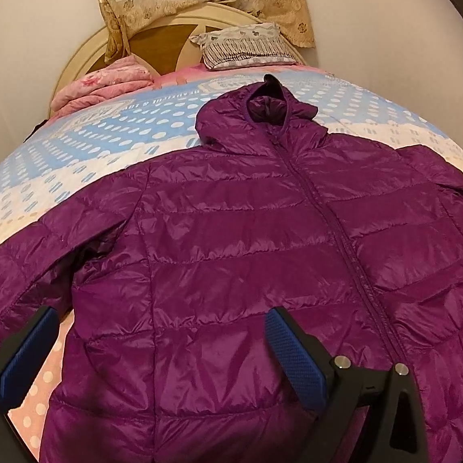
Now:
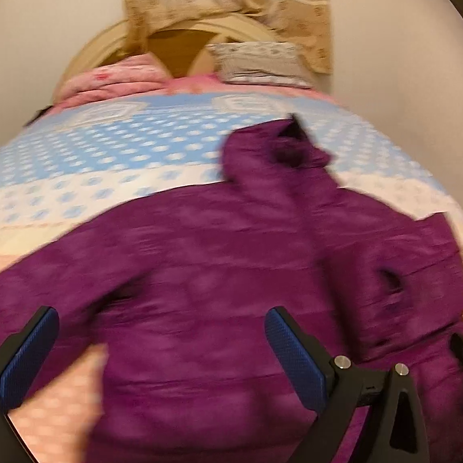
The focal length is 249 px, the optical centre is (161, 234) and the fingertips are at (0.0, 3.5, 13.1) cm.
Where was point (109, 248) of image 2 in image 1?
[84, 213]
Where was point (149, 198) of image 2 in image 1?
[128, 168]
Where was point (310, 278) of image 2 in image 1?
[299, 213]
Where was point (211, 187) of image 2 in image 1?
[190, 150]
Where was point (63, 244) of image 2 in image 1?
[43, 219]
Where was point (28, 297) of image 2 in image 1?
[10, 271]
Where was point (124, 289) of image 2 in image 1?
[99, 246]
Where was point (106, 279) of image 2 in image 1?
[79, 239]
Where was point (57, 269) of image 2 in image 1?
[36, 241]
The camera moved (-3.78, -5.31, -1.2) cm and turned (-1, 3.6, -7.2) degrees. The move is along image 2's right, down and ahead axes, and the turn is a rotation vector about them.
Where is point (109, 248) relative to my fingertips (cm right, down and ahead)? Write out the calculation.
Same point in image 1: (84, 213)
Lens distortion: small
Corrected for the turn = (84, 213) rotated by (1, -3.6, 7.2) degrees = (70, 197)
Disparity in y = 197 − 248 = -51 px
Pixels from centre = 197 − 234 = -37 px
Depth = (focal length × move down − pixels from centre × move ahead) ÷ disparity = (249 × (-5.31) − (-37) × (-1.2)) ÷ (-51) = (-1322.19 − 44.4) ÷ (-51) = -1366.59 ÷ (-51) = 26.8 cm
Right of the camera = (x − centre x) × depth ÷ focal length = (109 − 161) × 26.8 ÷ 249 = -5.6 cm
Down from the camera = (y − centre y) × depth ÷ focal length = (248 − 234) × 26.8 ÷ 249 = 1.5 cm
Offset = (right, down, depth) − fingertips = (-5.6, 1.5, 26.8) − (0.0, 3.5, 13.1) = (-5.6, -2.0, 13.7) cm
Between the fingers? no
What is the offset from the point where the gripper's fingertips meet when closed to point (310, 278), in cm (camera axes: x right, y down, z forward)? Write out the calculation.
Same point in image 1: (299, 213)
Lens distortion: too large to triangulate
Depth by eye ≈ 21.5 cm
Right of the camera ≈ 15.0 cm
Down from the camera ≈ 4.3 cm
Offset = (right, down, depth) − fingertips = (15.0, 4.3, 21.5) − (0.0, 3.5, 13.1) = (15.0, 0.8, 8.4) cm
Between the fingers? no
